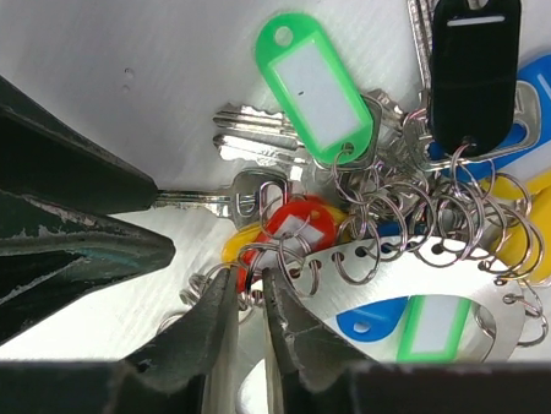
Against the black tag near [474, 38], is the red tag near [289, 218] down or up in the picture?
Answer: down
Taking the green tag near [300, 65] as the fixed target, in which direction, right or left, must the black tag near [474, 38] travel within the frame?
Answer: left
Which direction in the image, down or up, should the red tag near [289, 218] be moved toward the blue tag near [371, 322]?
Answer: down
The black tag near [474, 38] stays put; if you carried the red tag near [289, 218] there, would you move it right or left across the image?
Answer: right
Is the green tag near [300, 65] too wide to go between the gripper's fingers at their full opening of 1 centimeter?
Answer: yes
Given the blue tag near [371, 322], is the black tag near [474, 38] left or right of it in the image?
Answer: right
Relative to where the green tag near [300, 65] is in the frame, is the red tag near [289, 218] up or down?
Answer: down
